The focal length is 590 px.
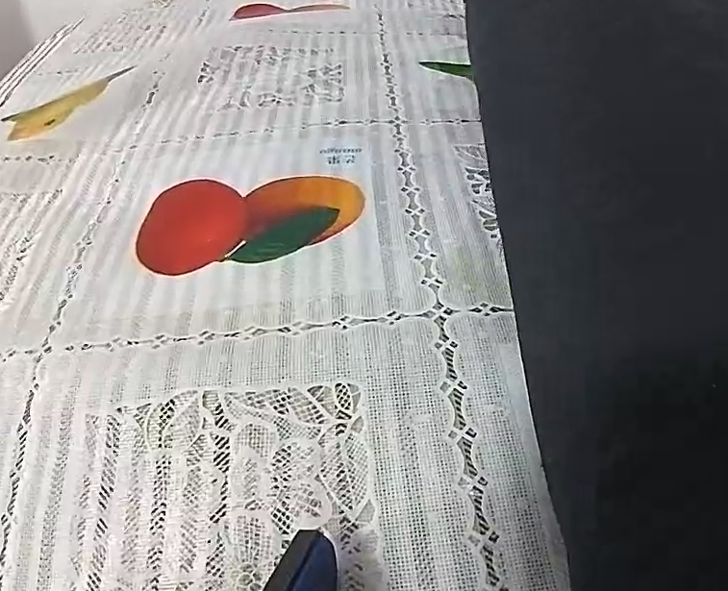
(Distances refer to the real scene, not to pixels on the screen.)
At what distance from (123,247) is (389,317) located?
0.102 m

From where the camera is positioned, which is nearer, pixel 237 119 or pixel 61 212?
pixel 61 212

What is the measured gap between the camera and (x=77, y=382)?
159mm

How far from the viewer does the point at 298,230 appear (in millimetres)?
205

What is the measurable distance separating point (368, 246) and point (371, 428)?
7.1 centimetres

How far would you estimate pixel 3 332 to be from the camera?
174mm

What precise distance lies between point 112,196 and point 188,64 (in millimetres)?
127

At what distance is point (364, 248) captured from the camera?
19.6cm

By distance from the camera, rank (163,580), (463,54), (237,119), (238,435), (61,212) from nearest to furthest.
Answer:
(163,580) → (238,435) → (61,212) → (237,119) → (463,54)

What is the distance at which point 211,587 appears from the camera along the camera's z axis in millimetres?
117

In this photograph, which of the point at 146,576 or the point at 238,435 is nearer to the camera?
the point at 146,576

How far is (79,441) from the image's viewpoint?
0.476ft

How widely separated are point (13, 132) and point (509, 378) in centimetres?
28.7

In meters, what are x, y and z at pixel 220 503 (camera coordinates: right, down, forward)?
(-0.036, 0.047, 0.132)

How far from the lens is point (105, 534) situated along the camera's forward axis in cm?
12.7

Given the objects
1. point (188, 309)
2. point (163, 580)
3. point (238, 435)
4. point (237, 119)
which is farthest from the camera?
point (237, 119)

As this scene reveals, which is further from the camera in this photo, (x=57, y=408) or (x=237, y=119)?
(x=237, y=119)

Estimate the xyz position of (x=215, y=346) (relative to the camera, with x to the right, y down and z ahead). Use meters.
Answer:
(-0.043, 0.013, 0.167)

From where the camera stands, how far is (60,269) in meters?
0.194

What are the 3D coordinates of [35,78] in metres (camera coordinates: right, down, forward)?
(-0.222, -0.148, 0.330)

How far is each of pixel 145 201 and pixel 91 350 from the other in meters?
0.075

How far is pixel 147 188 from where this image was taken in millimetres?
227

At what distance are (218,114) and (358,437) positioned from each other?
0.615ft
